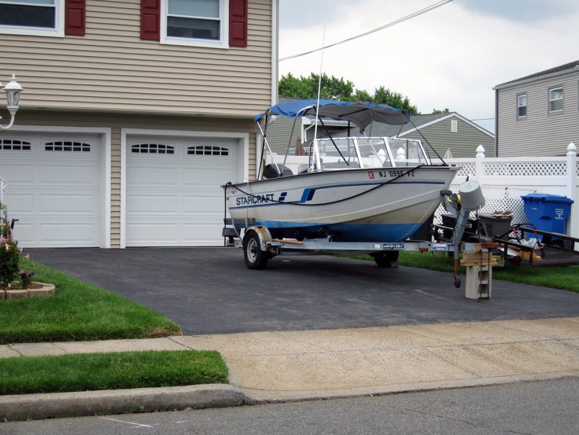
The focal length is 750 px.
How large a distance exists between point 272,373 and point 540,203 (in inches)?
446

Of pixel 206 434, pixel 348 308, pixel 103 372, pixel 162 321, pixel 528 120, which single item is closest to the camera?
pixel 206 434

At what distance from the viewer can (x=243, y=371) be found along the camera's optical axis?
6.96m

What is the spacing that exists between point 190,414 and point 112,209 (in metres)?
12.3

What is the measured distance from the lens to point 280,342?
811cm

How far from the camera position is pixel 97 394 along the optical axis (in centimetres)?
596

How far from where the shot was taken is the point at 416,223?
11896 mm

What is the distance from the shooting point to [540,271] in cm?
1398

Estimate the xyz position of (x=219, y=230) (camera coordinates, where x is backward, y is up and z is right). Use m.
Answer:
(-18.75, -0.33, -1.75)

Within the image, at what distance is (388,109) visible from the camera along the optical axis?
1386 centimetres

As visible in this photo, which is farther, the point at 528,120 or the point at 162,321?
the point at 528,120

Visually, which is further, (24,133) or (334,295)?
(24,133)

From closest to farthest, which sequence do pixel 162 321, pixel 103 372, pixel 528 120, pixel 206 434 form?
pixel 206 434 < pixel 103 372 < pixel 162 321 < pixel 528 120

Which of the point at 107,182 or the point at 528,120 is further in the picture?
the point at 528,120

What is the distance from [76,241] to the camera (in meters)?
17.7

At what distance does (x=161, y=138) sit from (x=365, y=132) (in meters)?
5.50

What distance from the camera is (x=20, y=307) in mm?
8512

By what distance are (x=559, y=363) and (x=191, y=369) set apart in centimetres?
384

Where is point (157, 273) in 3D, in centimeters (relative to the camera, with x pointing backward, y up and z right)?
(-1318, -98, -232)

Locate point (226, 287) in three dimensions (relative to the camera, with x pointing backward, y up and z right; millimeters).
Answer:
(-11674, -1093, -980)

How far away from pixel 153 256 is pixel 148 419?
10.4 meters

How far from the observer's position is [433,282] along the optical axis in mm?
12948

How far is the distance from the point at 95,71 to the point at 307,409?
12725 mm
